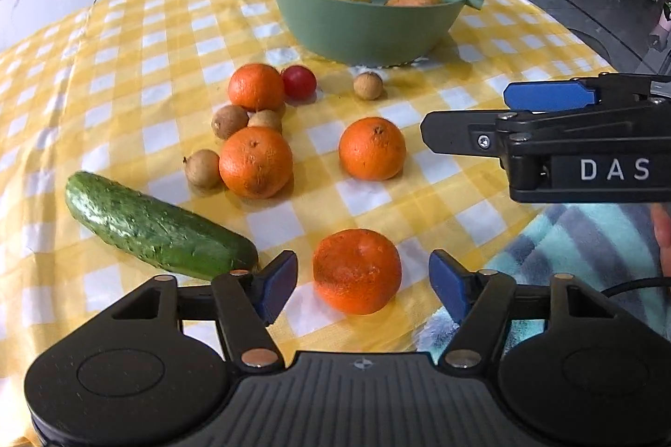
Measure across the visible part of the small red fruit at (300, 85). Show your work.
Actual size ≈ 2.9 cm
Opposite edges: (295, 65), (304, 100)
Apparent size = √((304 - 295)² + (100 - 65)²) = 36 px
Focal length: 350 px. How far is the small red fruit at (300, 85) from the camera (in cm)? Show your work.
Distance from the camera = focal length × actual size / apparent size = 350 × 2.9 / 36 = 28.2 cm
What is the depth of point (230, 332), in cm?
6.9
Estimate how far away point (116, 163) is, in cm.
21.9
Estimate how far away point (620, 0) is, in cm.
220.6
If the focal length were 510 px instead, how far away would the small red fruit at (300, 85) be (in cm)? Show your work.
Distance from the camera = focal length × actual size / apparent size = 510 × 2.9 / 36 = 41.1 cm
